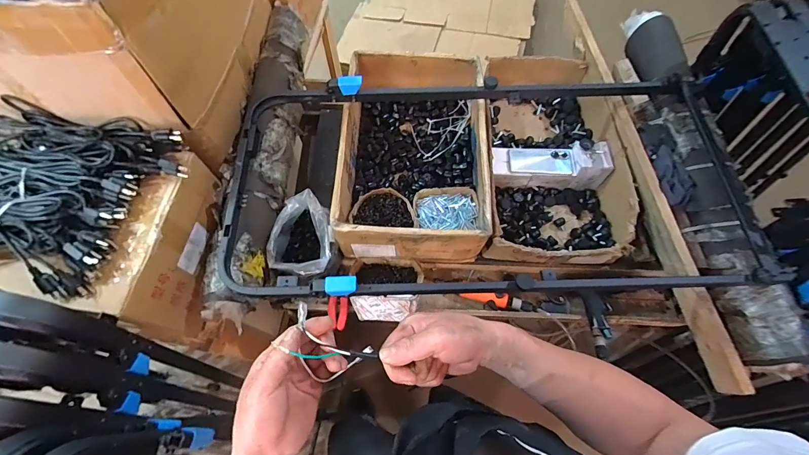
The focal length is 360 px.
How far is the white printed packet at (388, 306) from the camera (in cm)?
81.9
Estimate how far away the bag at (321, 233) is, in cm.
84.6
